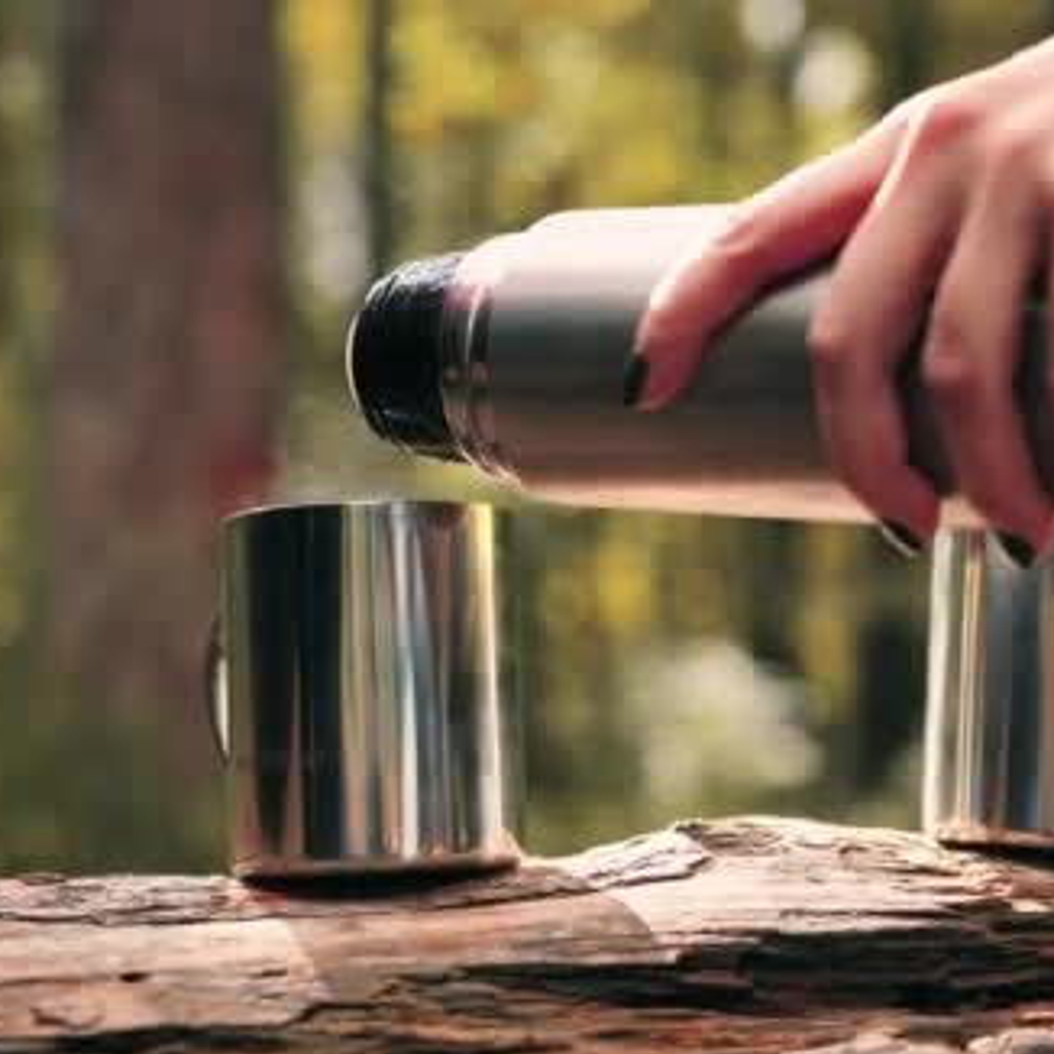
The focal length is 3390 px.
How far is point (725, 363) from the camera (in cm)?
67.5
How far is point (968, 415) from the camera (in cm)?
61.5
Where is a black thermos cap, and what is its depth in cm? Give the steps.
Position in the image: (405, 357)
Edge pixels: (402, 444), (408, 263)
Span in pixels = √((408 - 402)² + (444 - 263)²) = 181 px
Physical span ≈ 3.9 cm
Depth = focal length × physical span / span in pixels = 3390 × 3.9 / 181 = 73.0 cm
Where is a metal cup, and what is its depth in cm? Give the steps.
Position in the image: (363, 690)
Edge pixels: (347, 505), (383, 871)
Span in pixels = √((383 - 347)² + (871 - 505)²) = 368 px
Physical span ≈ 9.1 cm
Depth = focal length × physical span / span in pixels = 3390 × 9.1 / 368 = 83.8 cm
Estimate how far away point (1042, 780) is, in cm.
87.2
